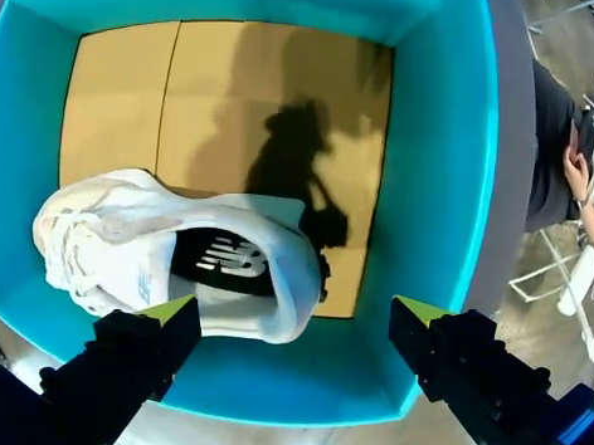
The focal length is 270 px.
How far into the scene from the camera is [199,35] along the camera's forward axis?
196 mm

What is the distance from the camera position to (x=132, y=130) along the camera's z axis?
0.696 feet

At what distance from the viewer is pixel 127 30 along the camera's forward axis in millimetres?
185

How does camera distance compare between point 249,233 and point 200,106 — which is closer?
point 249,233

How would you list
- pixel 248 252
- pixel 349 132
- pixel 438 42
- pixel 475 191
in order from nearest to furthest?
1. pixel 475 191
2. pixel 438 42
3. pixel 248 252
4. pixel 349 132

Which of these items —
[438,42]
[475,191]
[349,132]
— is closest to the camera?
[475,191]

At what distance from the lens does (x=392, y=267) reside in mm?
197

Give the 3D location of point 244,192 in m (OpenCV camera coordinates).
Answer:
(-0.046, -0.026, 0.232)

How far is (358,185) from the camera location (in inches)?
9.30

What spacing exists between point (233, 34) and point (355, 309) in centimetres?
30.1

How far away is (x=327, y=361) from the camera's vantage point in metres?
0.193

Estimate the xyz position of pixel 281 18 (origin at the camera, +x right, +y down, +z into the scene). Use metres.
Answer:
(-0.014, -0.182, 0.187)

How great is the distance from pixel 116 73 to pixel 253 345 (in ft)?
0.973

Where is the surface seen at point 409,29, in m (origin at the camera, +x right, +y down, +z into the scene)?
(0.096, -0.160, 0.165)

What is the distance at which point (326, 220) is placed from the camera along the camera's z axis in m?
0.243

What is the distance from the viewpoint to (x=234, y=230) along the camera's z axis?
0.498ft

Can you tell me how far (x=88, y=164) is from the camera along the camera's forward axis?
0.215 m

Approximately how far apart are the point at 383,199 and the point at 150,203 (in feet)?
0.628

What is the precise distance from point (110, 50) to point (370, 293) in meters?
0.370

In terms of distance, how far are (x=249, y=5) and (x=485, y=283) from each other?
40.8cm

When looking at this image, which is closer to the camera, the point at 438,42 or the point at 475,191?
the point at 475,191

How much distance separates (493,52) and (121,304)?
27.3 centimetres

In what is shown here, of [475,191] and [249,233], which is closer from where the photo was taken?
[475,191]
